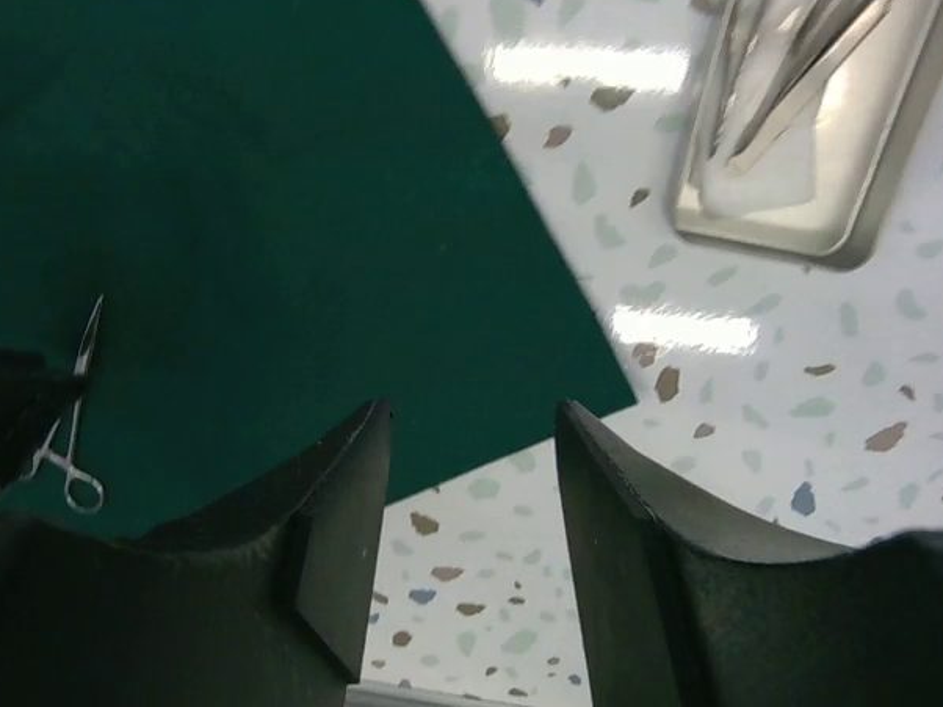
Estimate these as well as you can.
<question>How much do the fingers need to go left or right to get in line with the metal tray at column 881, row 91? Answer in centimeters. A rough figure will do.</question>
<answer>Right by 18 centimeters.</answer>
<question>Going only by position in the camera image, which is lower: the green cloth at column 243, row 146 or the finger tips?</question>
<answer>The finger tips.</answer>
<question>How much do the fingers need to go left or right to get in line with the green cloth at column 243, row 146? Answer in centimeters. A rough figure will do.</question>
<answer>Left by 12 centimeters.</answer>
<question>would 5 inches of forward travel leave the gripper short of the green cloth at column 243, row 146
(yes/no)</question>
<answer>Yes.</answer>
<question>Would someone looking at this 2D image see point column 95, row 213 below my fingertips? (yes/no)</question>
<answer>No.</answer>
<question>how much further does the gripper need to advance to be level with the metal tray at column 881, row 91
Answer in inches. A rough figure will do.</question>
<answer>7 inches.</answer>
